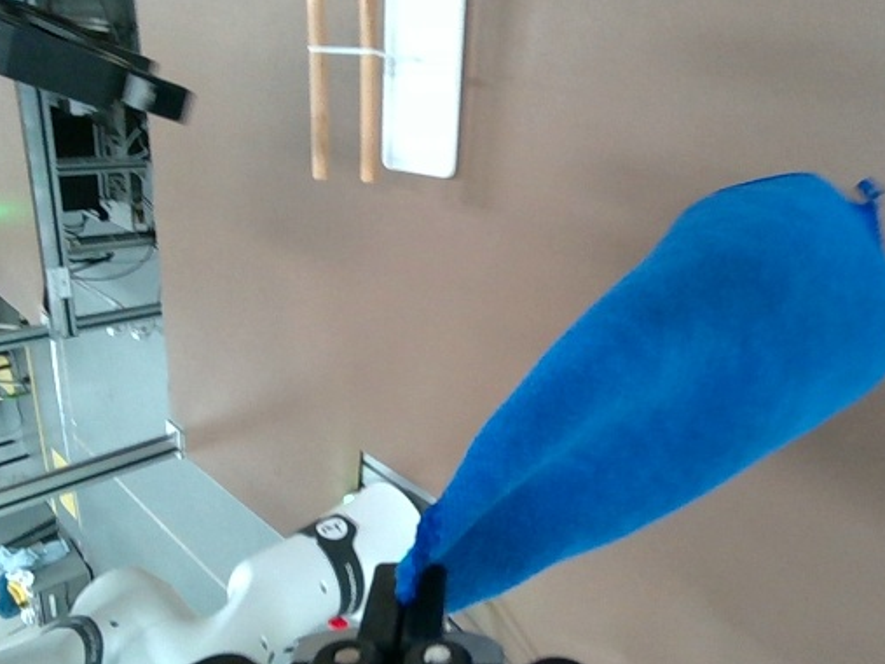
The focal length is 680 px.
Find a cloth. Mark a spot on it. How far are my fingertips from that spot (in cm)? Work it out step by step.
Where the fingertips would meet: at (413, 605), depth ≈ 16.4 cm
Cloth: at (761, 317), depth ≈ 25.6 cm
Forward = object depth - fingertip depth = 25.6 - 16.4 = 9.2 cm
Right of the fingertips ≈ 12.6 cm
Down from the fingertips ≈ -7.6 cm
Straight-line distance = √(forward² + right² + down²) = √(9.2² + 12.6² + (-7.6)²) = 17.4 cm
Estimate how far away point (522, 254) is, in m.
0.701
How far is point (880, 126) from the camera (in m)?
0.467
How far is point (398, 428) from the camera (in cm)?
90.2
